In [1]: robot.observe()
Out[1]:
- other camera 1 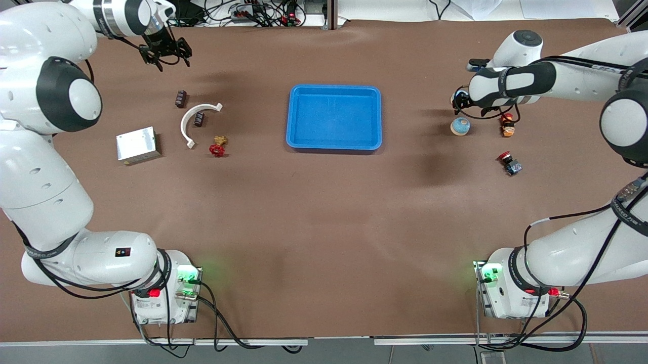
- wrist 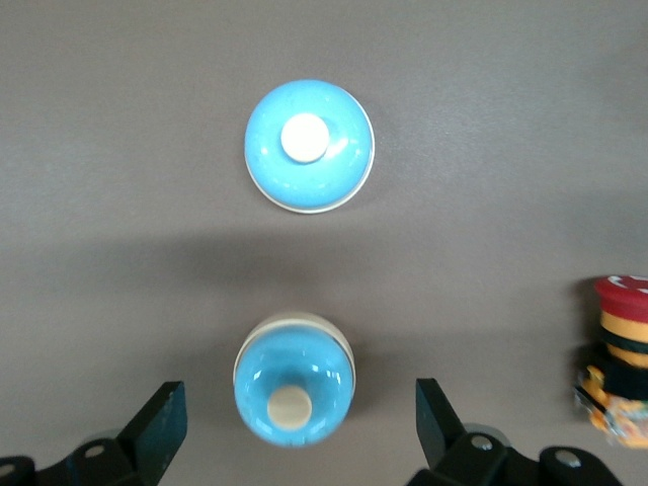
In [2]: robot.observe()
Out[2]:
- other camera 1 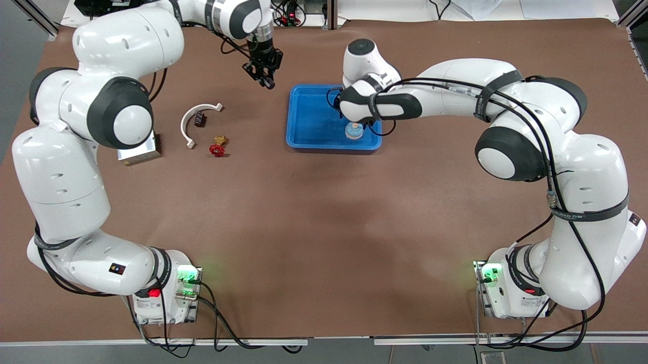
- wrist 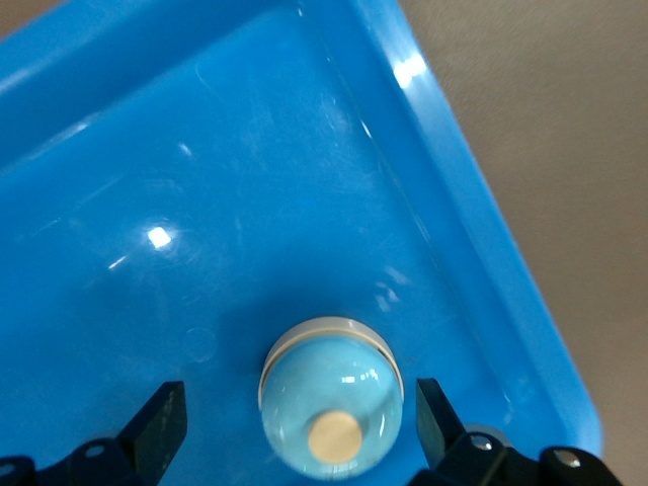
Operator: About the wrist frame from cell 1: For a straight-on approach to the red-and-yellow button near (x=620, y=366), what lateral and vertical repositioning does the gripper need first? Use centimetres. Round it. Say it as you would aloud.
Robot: Fifteen centimetres right, then zero centimetres up
